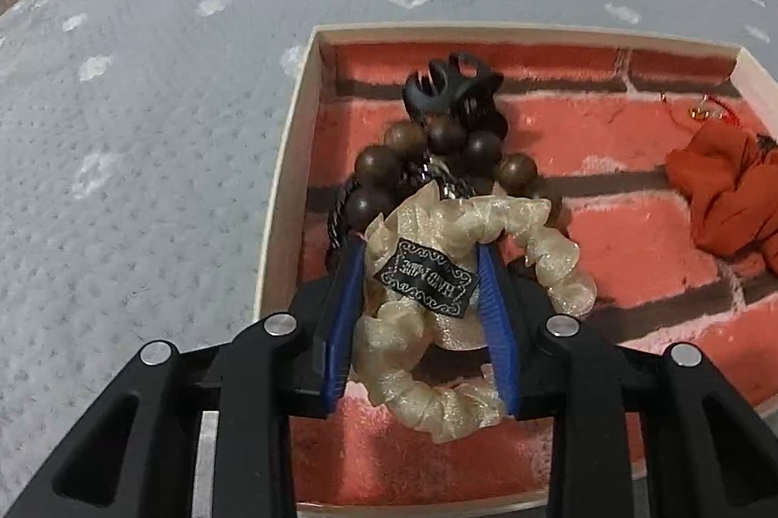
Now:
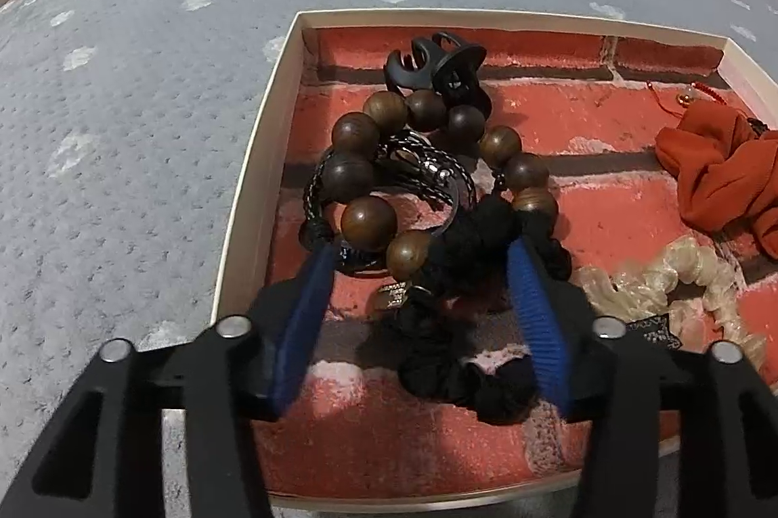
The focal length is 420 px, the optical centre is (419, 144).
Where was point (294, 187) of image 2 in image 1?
[318, 211]
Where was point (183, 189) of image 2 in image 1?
[209, 212]
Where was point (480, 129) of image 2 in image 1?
[497, 154]
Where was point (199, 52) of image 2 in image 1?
[216, 63]
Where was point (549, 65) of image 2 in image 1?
[564, 77]
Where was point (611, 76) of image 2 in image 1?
[625, 88]
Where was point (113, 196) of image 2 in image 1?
[141, 219]
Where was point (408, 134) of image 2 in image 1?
[428, 161]
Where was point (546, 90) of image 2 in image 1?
[561, 106]
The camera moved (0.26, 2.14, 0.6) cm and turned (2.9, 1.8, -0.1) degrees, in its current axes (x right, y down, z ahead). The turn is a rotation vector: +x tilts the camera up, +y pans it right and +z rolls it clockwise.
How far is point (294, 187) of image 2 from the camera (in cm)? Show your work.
Same point in image 1: (318, 211)
Lens distortion: small
Without the rotation = (318, 211) rotated by (-2.9, -1.8, 0.1) degrees = (303, 233)
Parallax in y = 233 - 187 = 46 px
Pixels from centre = 233 - 144 = 89 px
Depth = (focal length × move down - pixels from centre × move ahead) / parallax = (420 × 2.14 - 89 × 0.6) / 46 = (898.8 - 53.4) / 46 = 845.4 / 46 = 18.4 cm
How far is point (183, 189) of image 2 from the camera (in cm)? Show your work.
Same point in image 1: (209, 212)
Lens distortion: too large to triangulate
Depth ≈ 17.4 cm
